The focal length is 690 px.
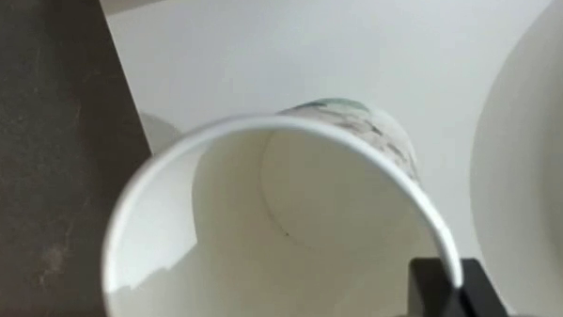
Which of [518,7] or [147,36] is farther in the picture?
[147,36]

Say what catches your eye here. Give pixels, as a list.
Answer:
- white paper cup (262,258)

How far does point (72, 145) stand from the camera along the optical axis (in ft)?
4.39

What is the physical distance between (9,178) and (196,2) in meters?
1.21

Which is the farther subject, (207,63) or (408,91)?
(207,63)

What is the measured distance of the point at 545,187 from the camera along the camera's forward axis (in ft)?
0.95

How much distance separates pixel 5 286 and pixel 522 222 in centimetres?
143.2

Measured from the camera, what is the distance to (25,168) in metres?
1.40

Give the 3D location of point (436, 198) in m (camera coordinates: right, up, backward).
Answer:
(0.071, -0.019, -0.312)

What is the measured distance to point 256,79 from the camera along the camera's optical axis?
32.7cm

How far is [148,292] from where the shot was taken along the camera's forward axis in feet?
0.59

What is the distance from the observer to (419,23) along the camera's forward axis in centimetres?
29.2

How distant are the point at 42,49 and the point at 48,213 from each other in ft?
1.08

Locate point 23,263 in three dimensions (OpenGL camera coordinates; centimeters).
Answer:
(-54.4, -22.5, -148.0)

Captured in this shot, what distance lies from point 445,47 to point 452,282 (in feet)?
0.54

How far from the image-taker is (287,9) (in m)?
0.31

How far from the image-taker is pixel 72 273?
4.742ft

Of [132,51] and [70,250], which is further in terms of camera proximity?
[70,250]
